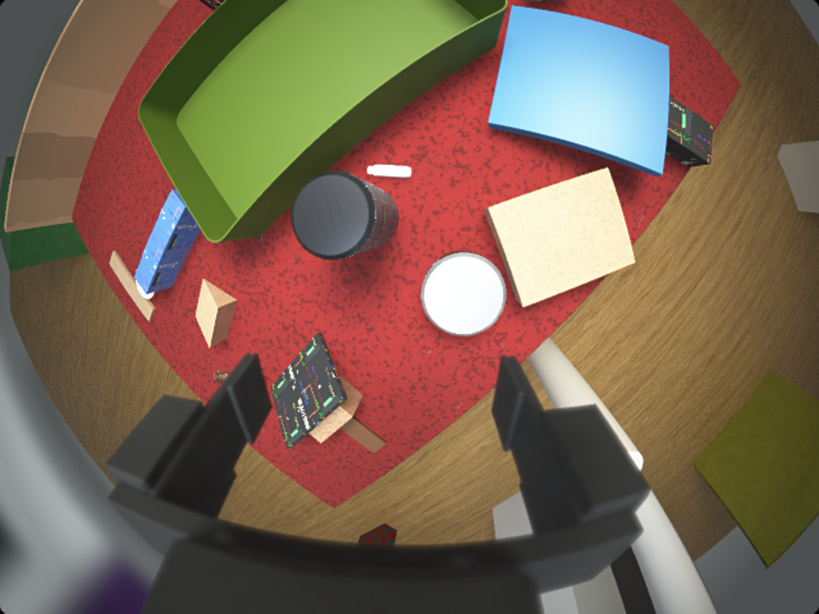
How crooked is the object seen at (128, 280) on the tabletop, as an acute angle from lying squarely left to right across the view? Around 43°.
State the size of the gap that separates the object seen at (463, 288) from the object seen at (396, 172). Around 90mm.
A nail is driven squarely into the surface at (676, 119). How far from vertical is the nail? Around 0°.
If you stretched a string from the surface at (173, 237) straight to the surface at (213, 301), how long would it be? Around 99mm.
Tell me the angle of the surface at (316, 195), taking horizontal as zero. Around 0°.
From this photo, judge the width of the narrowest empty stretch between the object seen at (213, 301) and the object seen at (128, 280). Around 101mm.
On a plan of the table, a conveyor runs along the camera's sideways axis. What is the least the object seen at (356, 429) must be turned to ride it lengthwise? Around 42°.
